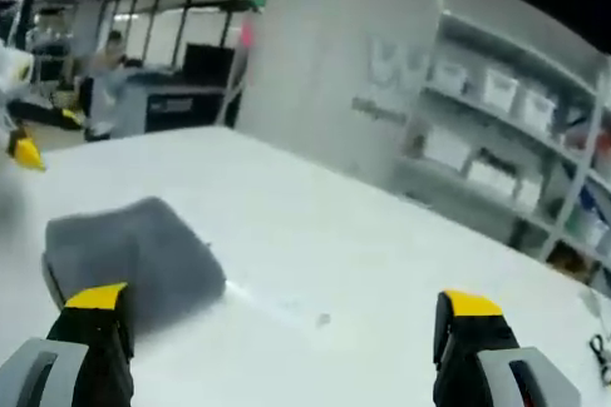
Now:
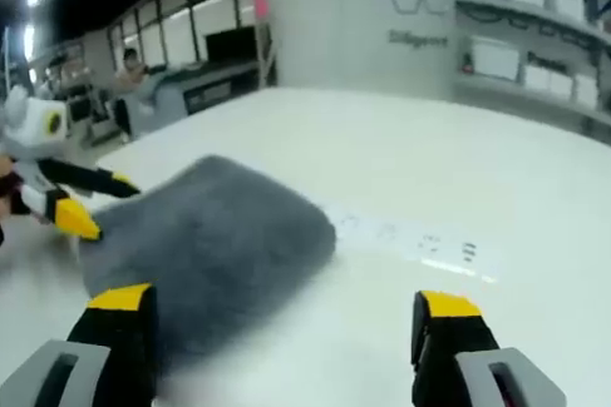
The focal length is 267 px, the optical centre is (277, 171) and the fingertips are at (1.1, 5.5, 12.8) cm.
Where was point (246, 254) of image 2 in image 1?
[160, 282]
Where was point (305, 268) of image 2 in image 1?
[195, 302]
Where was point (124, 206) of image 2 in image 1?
[81, 219]
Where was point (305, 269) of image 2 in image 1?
[195, 303]
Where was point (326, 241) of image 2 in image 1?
[217, 288]
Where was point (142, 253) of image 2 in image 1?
[92, 265]
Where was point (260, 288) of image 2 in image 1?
[161, 307]
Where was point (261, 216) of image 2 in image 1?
[177, 257]
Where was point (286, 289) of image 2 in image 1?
[179, 313]
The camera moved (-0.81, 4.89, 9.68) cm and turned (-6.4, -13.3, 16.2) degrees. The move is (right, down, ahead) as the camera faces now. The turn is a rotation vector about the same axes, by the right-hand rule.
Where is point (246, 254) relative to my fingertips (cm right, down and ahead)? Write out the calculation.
Match in image 1: (160, 282)
Lens distortion: too large to triangulate
Estimated depth: about 19.2 cm
Right of the camera: about -2.3 cm
Down from the camera: about 6.2 cm
From the fingertips = (right, down, depth) - fingertips = (-2.3, 6.2, 19.2) - (1.1, 5.5, 12.8) = (-3.4, 0.7, 6.4) cm
Would closing now pinch that exact spot? no
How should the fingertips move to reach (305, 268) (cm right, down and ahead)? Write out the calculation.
Match in image 1: (195, 302)
Lens distortion: too large to triangulate
Estimated depth: about 20.8 cm
Right of the camera: about 2.3 cm
Down from the camera: about 8.0 cm
From the fingertips = (right, down, depth) - fingertips = (2.3, 8.0, 20.8) - (1.1, 5.5, 12.8) = (1.2, 2.5, 8.0) cm
Would closing now pinch that exact spot? no
